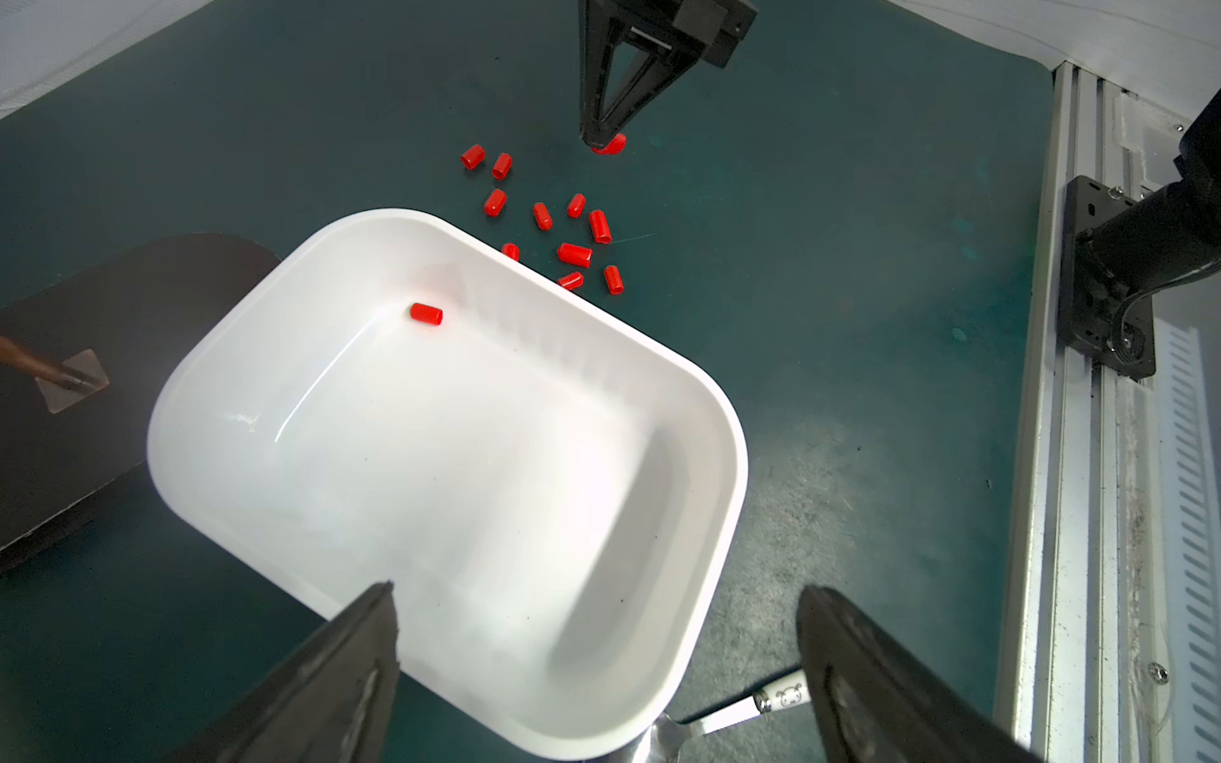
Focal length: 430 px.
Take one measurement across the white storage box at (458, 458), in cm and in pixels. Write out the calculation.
True span ≈ 24.5 cm
Endpoints: (232, 310), (702, 619)
Apparent span = √((702 − 232)² + (619 − 310)²) = 562 px
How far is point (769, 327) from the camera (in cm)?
31.1
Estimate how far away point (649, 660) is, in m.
0.190
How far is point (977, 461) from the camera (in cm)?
29.4
